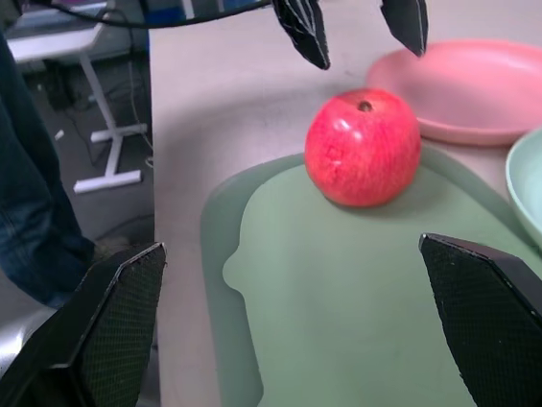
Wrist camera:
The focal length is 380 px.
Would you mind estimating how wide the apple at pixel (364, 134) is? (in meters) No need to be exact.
0.07 meters
